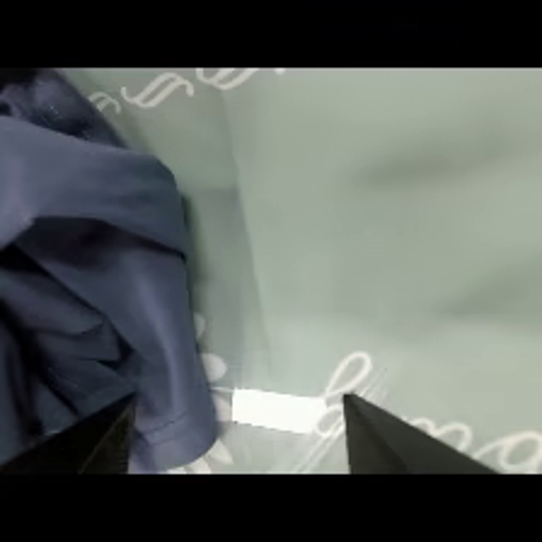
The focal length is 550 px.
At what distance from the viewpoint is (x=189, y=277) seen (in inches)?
9.33

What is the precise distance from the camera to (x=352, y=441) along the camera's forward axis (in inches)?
7.38

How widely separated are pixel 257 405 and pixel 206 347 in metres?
0.034

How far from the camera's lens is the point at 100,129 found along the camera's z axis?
229 millimetres

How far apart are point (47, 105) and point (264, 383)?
5.87 inches

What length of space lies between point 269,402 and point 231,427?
0.029 m

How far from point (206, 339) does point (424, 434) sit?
0.113 metres

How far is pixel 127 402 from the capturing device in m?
0.185

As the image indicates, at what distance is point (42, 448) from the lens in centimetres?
14.5

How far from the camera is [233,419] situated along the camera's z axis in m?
0.255

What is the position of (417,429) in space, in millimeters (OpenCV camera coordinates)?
(53, 37, 160)

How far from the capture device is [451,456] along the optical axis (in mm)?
142

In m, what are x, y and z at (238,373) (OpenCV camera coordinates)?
(0.001, 0.032, 0.243)

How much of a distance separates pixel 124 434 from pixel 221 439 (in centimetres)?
9.2

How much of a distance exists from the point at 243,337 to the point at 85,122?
11.1 cm

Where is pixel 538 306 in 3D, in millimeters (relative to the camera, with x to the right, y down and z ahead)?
(89, 1, 163)

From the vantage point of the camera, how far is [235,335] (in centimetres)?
23.5

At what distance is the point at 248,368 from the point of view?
0.238 metres
